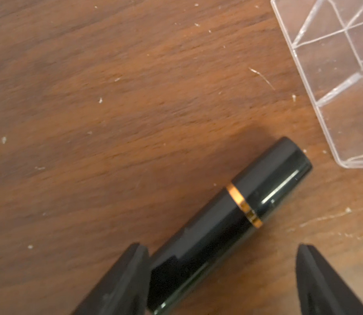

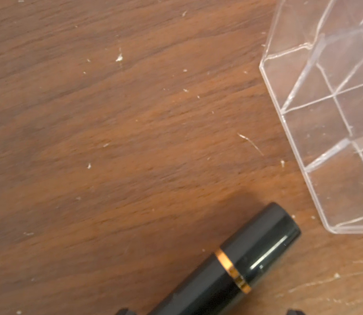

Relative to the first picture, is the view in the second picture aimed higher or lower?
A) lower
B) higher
B
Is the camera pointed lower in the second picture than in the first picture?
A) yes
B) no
B
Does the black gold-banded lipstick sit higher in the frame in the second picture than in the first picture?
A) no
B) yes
A
